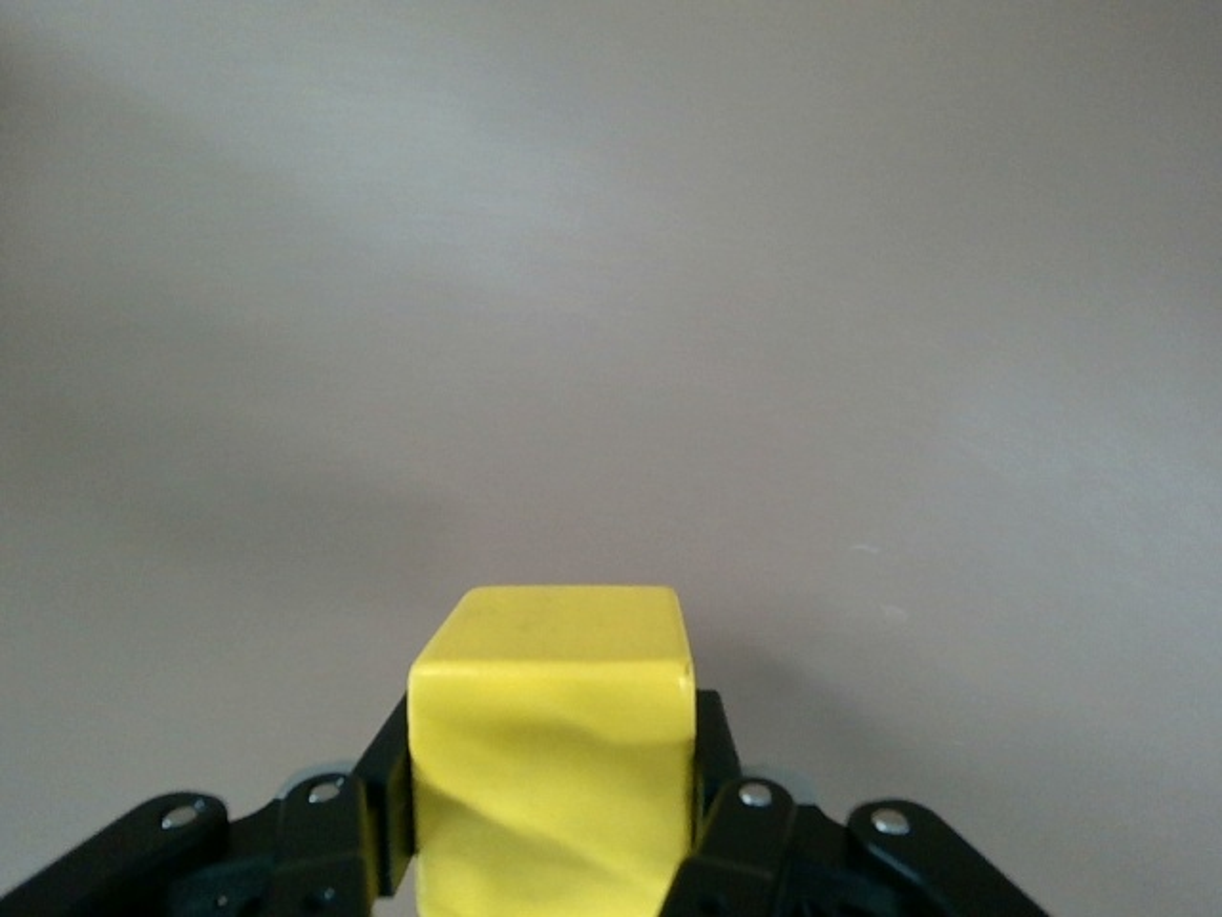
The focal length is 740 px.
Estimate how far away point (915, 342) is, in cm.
30.0
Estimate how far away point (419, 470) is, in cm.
31.2
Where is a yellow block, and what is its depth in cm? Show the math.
Position in the image: (554, 692)
Opposite edges: (411, 751), (692, 751)
Apparent span = 692 - 411 = 281 px
Real span ≈ 5.0 cm
Distance = focal length × real span / apparent span = 740 × 5.0 / 281 = 13.2 cm
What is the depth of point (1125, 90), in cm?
29.1
